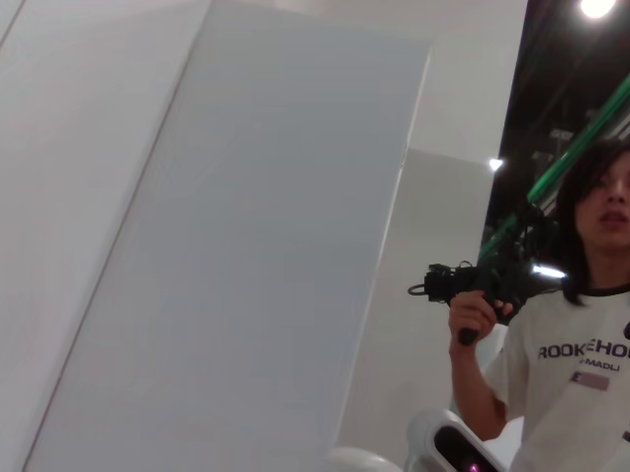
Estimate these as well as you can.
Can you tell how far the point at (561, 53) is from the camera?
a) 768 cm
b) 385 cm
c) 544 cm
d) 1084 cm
b) 385 cm

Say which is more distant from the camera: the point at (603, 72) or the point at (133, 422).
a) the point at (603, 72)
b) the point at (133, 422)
a) the point at (603, 72)

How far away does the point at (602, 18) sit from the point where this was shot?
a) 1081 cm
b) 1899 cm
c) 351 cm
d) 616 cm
c) 351 cm

